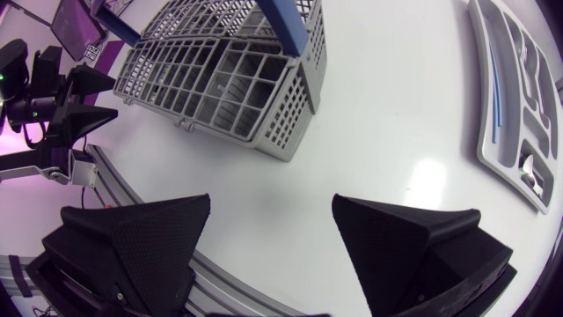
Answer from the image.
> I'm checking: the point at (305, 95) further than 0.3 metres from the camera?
no
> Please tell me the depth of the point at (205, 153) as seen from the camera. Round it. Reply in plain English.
I'd say 0.26 metres.
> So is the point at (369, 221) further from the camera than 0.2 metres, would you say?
no
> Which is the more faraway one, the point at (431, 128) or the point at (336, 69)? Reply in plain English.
It would be the point at (336, 69).
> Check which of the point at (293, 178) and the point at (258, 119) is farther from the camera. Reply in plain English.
The more distant is the point at (293, 178).
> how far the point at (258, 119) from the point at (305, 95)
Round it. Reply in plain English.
0.07 metres or so.
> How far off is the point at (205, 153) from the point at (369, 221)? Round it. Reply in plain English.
Roughly 0.24 metres.
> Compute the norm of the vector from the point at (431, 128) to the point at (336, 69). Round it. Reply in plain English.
Just about 0.14 metres.
